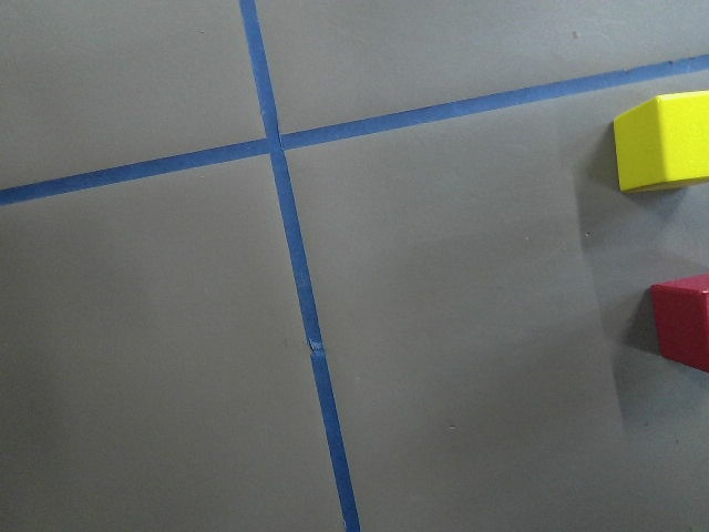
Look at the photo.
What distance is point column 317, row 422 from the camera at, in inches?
13.2 in
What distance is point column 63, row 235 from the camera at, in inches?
13.0 in
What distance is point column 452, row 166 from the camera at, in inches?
13.2 in
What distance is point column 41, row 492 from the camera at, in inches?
13.1 in
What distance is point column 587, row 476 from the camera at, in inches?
13.5 in
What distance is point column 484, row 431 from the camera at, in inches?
13.4 in
